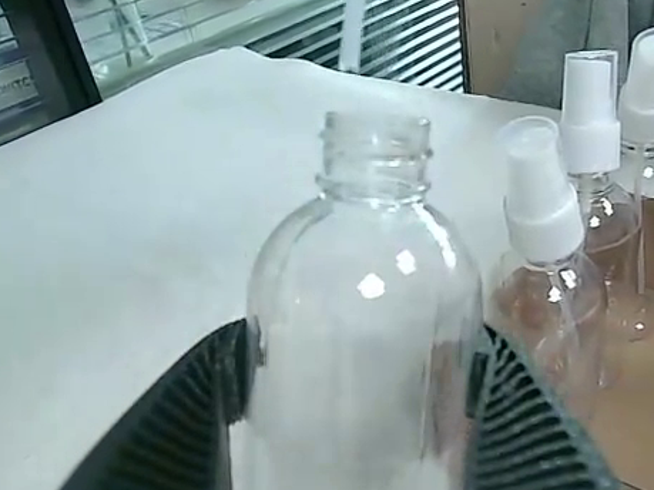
more distant of the surface at column 117, row 104 / the surface at column 537, row 291 = the surface at column 117, row 104
depth at the surface at column 194, row 294 = 39.2 centimetres
the surface at column 426, row 114 camera distance = 54.2 centimetres
estimated depth of the surface at column 32, row 201 = 51.8 centimetres
farther item, the surface at column 297, row 127 vs the surface at column 653, row 348 = the surface at column 297, row 127
real distance the surface at column 537, row 291 to the surface at column 32, row 201 = 42.9 centimetres
the surface at column 297, row 127 → the surface at column 426, row 114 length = 11.2 centimetres
